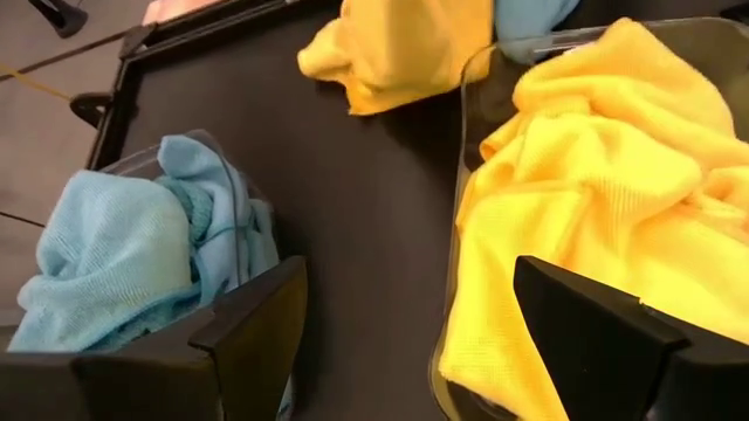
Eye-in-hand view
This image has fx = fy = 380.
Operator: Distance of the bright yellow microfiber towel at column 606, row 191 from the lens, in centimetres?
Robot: Roughly 17.4 cm
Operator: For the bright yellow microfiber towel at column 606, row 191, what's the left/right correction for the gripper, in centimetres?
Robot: 9.6 cm to the right
